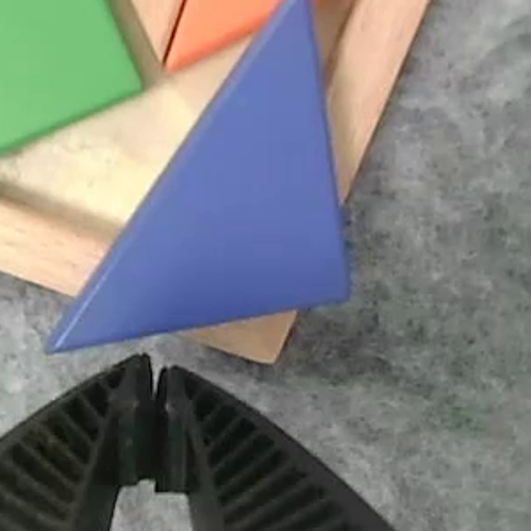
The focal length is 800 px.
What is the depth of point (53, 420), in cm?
10.8
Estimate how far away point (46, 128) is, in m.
0.124
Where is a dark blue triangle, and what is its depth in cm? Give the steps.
Pixel: (234, 197)
Edges: (171, 160), (348, 280)
Span in pixels = √((348 − 171)² + (280 − 160)²) = 214 px
Actual span ≈ 3.2 cm
Distance from the camera = focal length × actual span / span in pixels = 800 × 3.2 / 214 = 12.0 cm
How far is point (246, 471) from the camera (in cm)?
10.2
